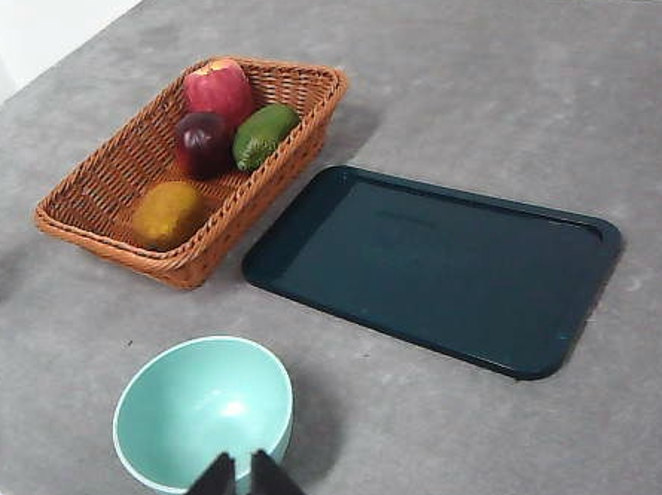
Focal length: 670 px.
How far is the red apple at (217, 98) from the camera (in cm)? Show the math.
Real size ≈ 6.1 cm
Edge pixels: (193, 111), (247, 83)
Size in pixels = √((247 − 193)² + (111 − 83)²) = 61 px
Distance = focal length × real size / size in pixels = 670 × 6.1 / 61 = 67.0 cm
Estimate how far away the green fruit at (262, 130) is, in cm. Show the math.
Real size ≈ 7.3 cm
Edge pixels: (235, 162), (285, 105)
Size in pixels = √((285 − 235)² + (162 − 105)²) = 76 px
Distance = focal length × real size / size in pixels = 670 × 7.3 / 76 = 64.4 cm
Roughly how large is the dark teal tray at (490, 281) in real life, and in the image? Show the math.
Real size ≈ 26.5 cm
Edge pixels: (291, 206), (587, 309)
Size in pixels = √((587 − 291)² + (309 − 206)²) = 313 px
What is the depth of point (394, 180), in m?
0.61
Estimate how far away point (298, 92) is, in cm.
68.1
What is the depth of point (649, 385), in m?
0.43
